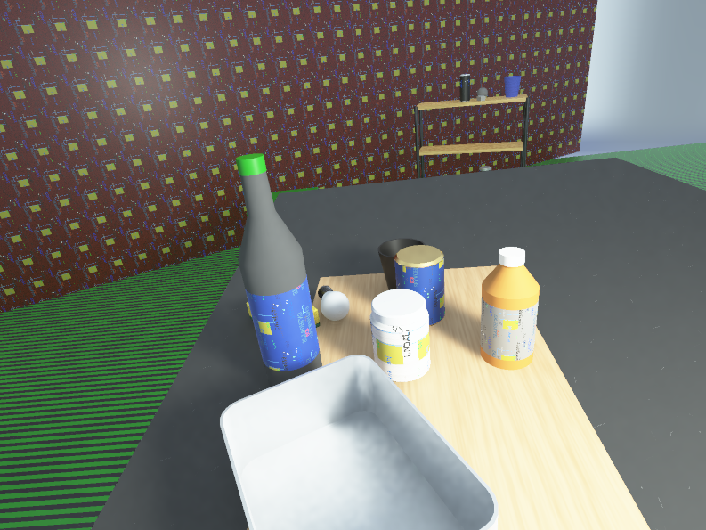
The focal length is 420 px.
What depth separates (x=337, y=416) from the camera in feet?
1.635

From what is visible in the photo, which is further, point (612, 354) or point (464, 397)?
point (612, 354)

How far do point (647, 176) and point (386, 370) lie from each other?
1.085 metres

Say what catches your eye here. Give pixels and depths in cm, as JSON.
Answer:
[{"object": "bottle", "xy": [275, 281], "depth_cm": 48.0}, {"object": "can", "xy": [423, 277], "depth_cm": 61.4}, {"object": "bulb", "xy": [333, 303], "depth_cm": 67.3}]

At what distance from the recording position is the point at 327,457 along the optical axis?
0.455 metres

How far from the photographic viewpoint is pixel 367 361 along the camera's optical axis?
0.471m

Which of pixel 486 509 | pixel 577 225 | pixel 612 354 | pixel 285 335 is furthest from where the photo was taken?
pixel 577 225

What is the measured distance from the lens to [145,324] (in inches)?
99.18

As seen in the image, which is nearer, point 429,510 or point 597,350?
point 429,510

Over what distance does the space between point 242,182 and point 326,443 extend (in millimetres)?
302

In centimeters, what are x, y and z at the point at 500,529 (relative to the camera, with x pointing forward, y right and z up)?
(37.1, 12.9, -23.2)

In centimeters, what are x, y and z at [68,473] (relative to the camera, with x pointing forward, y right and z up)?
(159.2, -107.0, -78.3)

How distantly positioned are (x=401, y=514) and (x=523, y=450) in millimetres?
146

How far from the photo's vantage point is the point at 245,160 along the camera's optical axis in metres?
0.443

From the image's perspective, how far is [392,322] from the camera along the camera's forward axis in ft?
1.671

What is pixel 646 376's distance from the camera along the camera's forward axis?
20.24 inches

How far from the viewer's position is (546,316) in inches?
25.44

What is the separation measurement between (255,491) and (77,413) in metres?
1.892
